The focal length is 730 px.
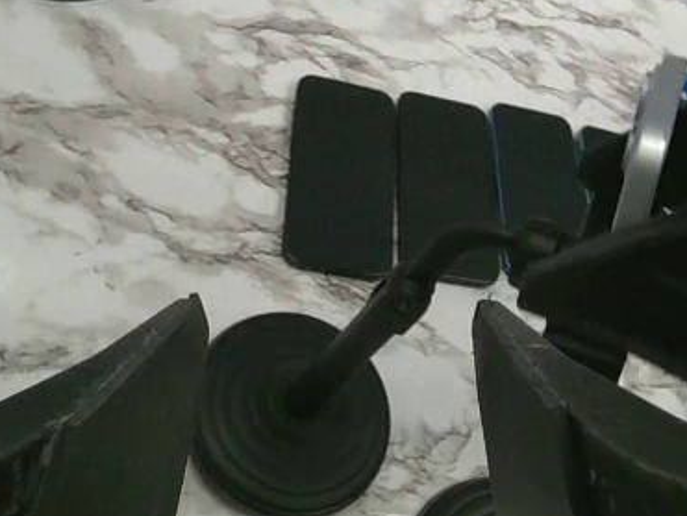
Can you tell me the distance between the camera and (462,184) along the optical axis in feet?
1.649

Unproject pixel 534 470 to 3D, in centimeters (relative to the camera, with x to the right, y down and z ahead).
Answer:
(2.5, 2.7, 9.4)

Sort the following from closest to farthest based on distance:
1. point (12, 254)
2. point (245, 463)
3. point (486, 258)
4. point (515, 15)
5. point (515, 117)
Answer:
point (245, 463)
point (12, 254)
point (486, 258)
point (515, 117)
point (515, 15)

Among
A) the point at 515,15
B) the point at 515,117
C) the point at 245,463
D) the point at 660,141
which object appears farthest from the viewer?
the point at 515,15

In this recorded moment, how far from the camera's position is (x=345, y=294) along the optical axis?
445mm

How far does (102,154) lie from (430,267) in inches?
9.40

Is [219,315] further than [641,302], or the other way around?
[219,315]

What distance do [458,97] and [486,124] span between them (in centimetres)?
3.6

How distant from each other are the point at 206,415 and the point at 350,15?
1.090 feet

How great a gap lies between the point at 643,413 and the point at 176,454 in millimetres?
77

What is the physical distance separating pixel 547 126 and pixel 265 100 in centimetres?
21.9

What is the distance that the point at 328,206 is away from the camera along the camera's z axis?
0.461 metres

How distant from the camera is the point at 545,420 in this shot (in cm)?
8.8

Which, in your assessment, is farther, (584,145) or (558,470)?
(584,145)

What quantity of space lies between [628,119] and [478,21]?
15.3 cm

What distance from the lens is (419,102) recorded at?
1.714ft

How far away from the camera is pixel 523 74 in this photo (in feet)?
1.927

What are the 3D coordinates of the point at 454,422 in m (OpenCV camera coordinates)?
(0.066, 0.097, 0.431)

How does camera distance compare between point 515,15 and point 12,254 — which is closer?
point 12,254

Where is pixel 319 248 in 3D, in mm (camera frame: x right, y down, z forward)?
(-14, -6, 447)

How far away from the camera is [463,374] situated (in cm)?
44.6

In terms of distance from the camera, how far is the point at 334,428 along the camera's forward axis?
1.287 ft

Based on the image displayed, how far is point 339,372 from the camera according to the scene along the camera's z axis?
0.330 meters
